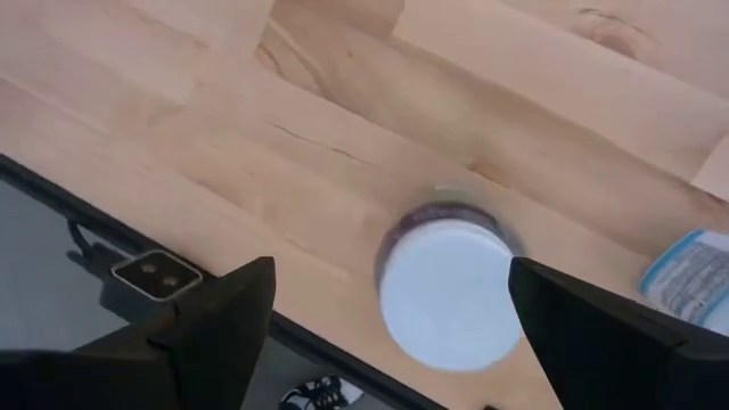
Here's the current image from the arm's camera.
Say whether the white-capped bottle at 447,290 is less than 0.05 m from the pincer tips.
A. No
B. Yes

B

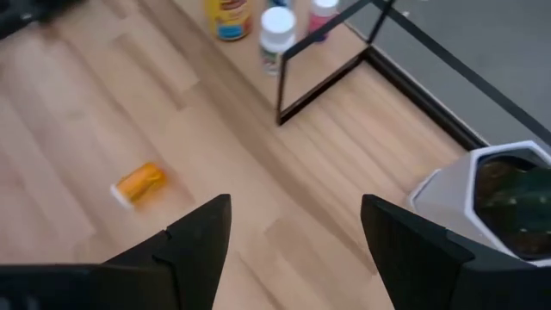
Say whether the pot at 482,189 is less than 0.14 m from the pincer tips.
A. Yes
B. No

B

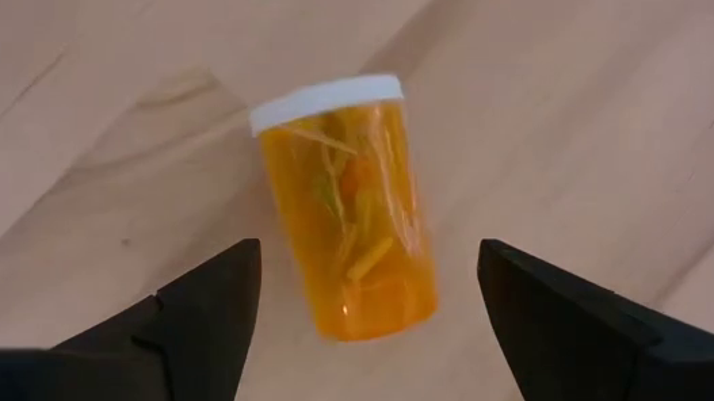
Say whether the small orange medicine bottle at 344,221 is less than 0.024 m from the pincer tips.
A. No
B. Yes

B

